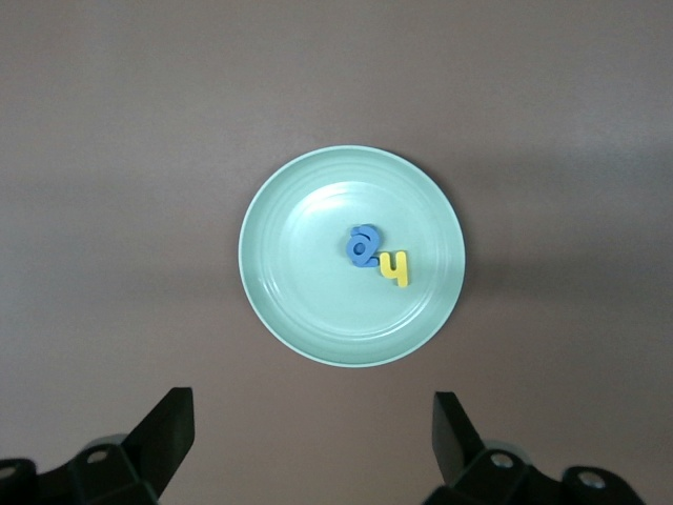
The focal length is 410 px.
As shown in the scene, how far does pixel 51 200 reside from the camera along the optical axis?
414mm

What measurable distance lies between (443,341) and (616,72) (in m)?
0.266

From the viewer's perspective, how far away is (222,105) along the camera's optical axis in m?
0.369

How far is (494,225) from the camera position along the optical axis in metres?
0.358

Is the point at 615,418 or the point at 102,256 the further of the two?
the point at 102,256

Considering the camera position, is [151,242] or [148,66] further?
[151,242]

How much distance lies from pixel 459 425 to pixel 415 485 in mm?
358

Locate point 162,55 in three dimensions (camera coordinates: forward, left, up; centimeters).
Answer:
(36.8, 16.1, 18.3)

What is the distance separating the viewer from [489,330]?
0.379 m

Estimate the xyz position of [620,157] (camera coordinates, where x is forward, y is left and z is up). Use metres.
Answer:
(0.332, -0.231, 0.082)

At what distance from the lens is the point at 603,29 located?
0.315 m

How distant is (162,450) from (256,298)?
25.5 centimetres

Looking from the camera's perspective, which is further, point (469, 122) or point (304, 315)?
point (304, 315)

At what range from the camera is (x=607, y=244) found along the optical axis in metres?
0.348

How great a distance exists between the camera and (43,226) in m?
0.421

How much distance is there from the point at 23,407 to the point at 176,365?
8.26 inches

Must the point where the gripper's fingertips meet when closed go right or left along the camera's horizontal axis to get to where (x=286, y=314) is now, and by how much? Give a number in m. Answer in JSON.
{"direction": "left", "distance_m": 0.040}

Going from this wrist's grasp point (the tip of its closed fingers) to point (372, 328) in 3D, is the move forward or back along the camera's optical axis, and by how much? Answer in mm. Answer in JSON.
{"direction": "forward", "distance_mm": 220}

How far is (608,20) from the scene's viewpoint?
31.4cm

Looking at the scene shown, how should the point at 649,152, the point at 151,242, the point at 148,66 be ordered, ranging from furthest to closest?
1. the point at 151,242
2. the point at 148,66
3. the point at 649,152

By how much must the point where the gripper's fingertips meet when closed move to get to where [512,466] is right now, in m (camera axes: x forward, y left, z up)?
(-0.063, -0.054, 0.009)

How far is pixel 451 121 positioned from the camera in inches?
13.58

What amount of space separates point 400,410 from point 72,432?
0.383m

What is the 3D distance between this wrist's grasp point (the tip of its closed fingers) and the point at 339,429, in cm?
28.4

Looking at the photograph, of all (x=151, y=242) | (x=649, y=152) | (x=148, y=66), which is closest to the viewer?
(x=649, y=152)

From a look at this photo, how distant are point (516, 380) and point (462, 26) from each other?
31.7 cm

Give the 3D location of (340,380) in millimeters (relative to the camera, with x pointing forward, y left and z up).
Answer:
(410, 0, -124)
